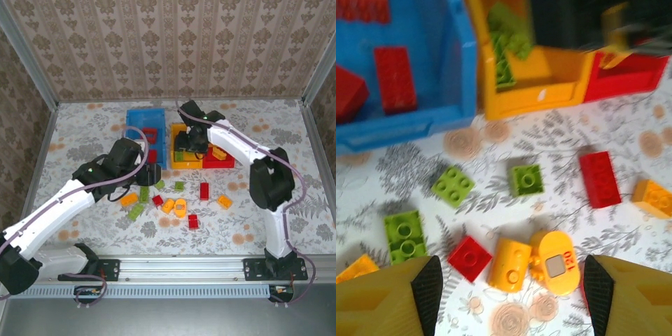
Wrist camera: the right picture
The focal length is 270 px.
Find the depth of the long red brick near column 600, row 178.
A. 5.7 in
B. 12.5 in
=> B
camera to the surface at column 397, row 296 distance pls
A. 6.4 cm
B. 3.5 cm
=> A
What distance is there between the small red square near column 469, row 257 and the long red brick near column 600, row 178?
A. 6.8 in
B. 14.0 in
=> A
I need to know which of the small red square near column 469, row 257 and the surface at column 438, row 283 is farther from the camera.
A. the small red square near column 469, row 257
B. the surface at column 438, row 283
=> A
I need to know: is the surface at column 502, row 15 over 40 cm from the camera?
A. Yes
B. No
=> B
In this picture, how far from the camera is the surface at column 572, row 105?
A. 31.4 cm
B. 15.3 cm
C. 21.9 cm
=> A
